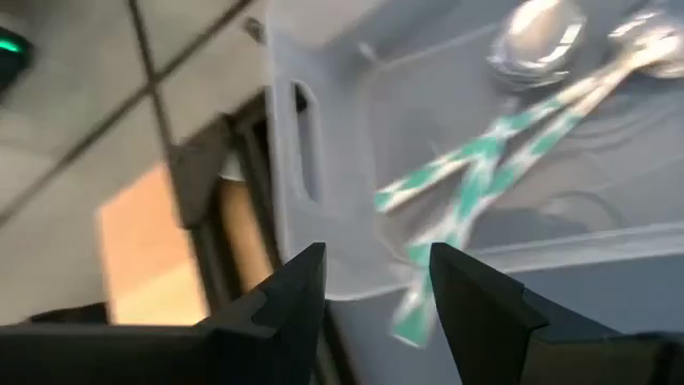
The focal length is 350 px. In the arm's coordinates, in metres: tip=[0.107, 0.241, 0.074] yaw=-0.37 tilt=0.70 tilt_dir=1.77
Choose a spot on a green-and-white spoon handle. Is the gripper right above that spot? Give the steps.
Green-and-white spoon handle: at (412, 310)
Where the gripper would land: (429, 262)
Gap right in the picture: about -0.011 m
Gap up in the picture: about -0.025 m
Picture right, in the arm's axes = (cos(yaw), sin(yaw)) = (cos(-0.37), sin(-0.37)) = (0.932, -0.362)
Picture up, in the arm's axes = (-sin(yaw), cos(yaw)) = (0.362, 0.932)
Move = gap right * picture right + gap up * picture up = -0.011 * (0.932, -0.362) + (-0.025) * (0.362, 0.932) = (-0.019, -0.019) m
Target = tip + move = (0.107, 0.241) + (-0.019, -0.019) = (0.088, 0.222) m
Distance to move = sqrt((-0.019)^2 + (-0.019)^2) = 0.027 m
Lined up (within 0.02 m)? 0.027 >= 0.02, so no
